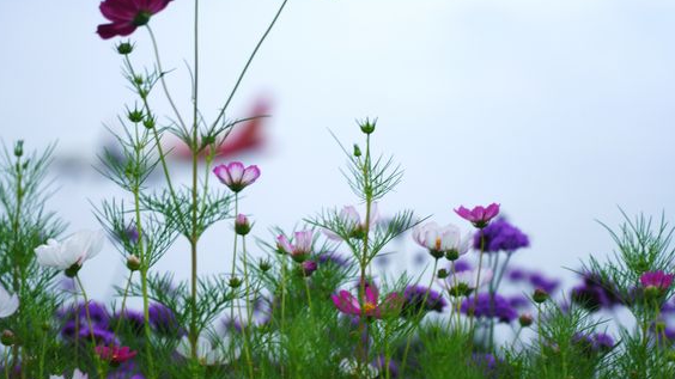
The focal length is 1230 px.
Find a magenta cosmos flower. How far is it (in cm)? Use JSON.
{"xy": [369, 303], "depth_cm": 112.7}
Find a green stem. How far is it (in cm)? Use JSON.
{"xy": [250, 60], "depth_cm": 109.5}
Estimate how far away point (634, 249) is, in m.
1.212
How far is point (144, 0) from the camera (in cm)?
109.0
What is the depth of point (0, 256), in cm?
133.7
